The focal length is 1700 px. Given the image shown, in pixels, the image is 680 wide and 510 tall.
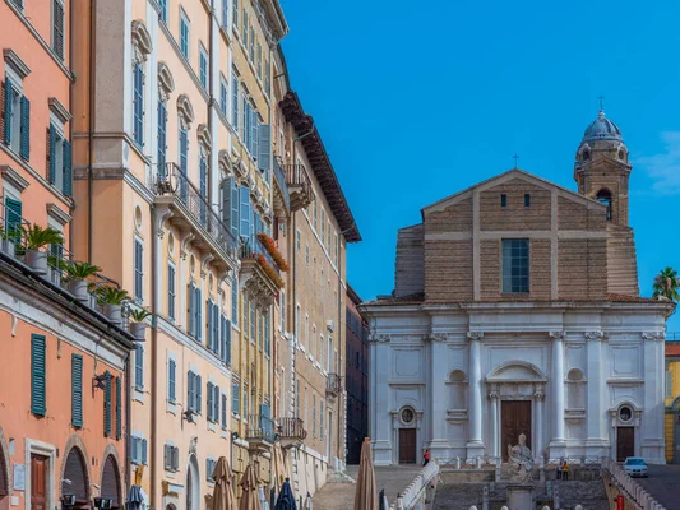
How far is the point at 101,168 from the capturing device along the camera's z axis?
3167 centimetres

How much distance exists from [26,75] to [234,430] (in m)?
20.4

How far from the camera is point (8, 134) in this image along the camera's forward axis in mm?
26236

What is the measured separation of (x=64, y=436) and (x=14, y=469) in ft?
8.81

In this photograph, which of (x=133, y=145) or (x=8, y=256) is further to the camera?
(x=133, y=145)

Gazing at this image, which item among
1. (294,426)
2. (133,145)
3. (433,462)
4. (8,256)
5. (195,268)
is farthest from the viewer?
(433,462)

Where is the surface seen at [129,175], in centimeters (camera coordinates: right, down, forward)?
(-399, -151, 3229)

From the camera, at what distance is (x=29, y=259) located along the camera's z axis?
23046 mm

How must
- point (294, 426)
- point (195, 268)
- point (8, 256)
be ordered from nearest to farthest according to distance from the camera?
point (8, 256) → point (195, 268) → point (294, 426)

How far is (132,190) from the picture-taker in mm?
32670

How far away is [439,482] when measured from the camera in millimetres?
78422

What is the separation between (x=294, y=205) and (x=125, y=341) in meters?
35.5

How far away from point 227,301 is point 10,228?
19955 mm

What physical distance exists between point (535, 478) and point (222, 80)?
1541 inches

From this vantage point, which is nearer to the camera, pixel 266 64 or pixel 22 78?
pixel 22 78

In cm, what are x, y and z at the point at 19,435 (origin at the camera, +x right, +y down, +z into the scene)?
(-425, 239, 2259)

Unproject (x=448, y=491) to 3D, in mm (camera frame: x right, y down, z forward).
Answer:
(4874, 10637, 76484)

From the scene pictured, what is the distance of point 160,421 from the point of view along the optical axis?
34.7 meters

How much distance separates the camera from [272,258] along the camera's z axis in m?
53.3

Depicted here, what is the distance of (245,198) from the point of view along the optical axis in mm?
45009

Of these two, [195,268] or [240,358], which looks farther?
[240,358]

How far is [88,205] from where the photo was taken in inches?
1246

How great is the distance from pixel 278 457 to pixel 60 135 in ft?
86.1
